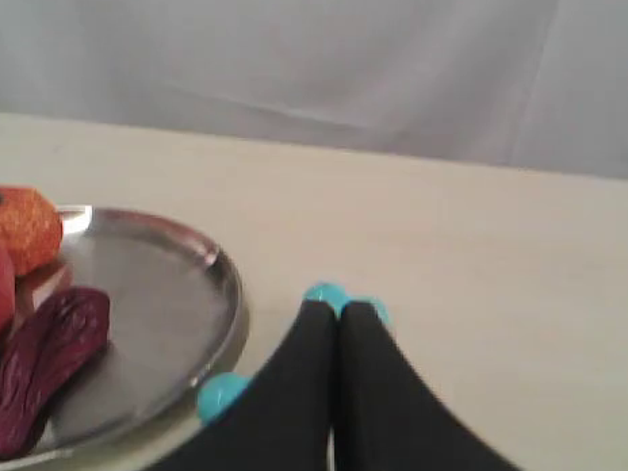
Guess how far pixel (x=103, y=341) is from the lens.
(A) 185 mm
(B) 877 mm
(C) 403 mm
C
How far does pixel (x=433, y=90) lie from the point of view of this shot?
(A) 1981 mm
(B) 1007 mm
B
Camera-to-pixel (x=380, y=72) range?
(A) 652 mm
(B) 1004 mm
B
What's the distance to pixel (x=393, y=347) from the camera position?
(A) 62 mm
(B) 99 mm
B
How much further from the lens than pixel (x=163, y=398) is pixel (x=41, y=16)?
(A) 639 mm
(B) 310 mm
A
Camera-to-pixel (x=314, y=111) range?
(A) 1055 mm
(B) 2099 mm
A
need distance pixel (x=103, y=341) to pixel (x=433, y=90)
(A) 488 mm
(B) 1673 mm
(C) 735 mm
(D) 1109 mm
C
